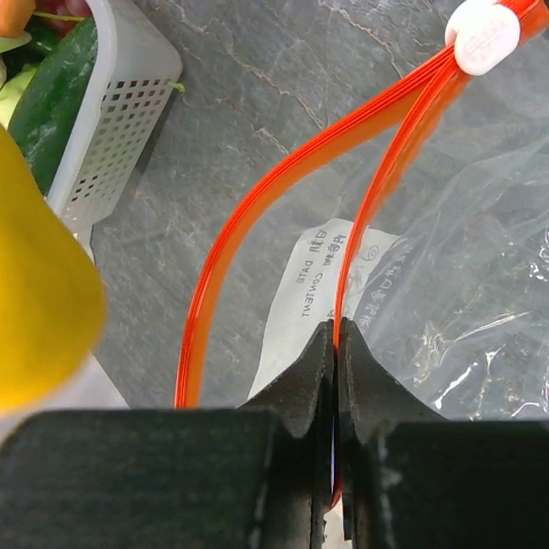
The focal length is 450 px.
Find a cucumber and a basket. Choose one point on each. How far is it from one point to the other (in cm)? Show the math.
Cucumber: pixel (45, 114), depth ≈ 31.0 cm
Basket: pixel (136, 69), depth ≈ 31.5 cm
Offset in the image plane ≈ 7.1 cm
Depth offset = 31.5 - 31.0 = 0.5 cm
Total distance = √(offset in the image plane² + depth offset²) = √(7.1² + 0.5²) = 7.1 cm
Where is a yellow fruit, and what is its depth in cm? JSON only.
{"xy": [37, 300], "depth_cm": 11.1}
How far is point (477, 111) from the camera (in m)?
0.27
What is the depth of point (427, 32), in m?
0.27
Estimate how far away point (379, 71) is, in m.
0.29
